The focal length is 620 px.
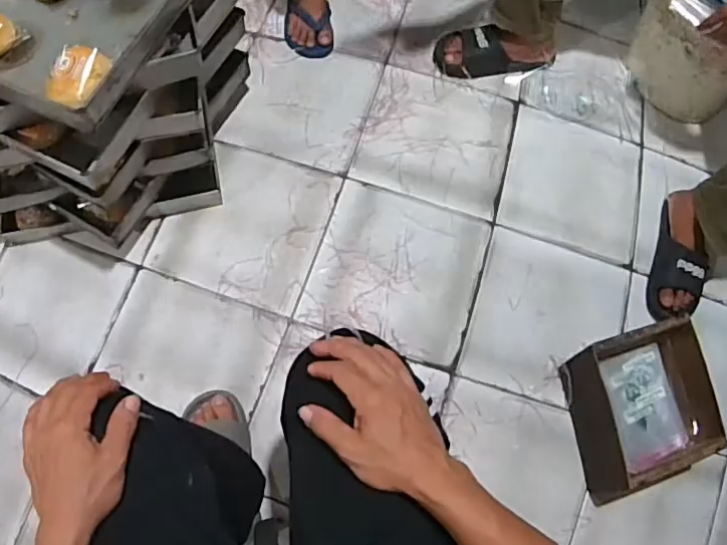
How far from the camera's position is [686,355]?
956 mm

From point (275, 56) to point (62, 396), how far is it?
0.994 metres

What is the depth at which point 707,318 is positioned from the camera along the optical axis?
112.2 cm

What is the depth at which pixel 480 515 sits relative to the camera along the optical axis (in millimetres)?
467

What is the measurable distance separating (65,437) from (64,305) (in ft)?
2.295

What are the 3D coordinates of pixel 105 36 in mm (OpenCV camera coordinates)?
(-358, -339, 776)

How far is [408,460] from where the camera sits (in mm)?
487

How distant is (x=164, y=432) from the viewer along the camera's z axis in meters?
0.576

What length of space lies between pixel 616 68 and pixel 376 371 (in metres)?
1.136

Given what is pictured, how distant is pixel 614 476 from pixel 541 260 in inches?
17.36

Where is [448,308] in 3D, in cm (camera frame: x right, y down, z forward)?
(15.2, 6.4, 109.7)

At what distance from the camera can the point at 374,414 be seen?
50.1 cm

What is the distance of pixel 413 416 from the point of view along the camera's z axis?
512 mm

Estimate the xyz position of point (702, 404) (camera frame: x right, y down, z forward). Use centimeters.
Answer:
(58.6, 22.5, 91.9)

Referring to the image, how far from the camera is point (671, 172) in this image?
1234mm

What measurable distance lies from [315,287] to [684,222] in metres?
0.735

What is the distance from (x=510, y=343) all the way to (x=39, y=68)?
89.2cm

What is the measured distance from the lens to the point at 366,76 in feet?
4.169
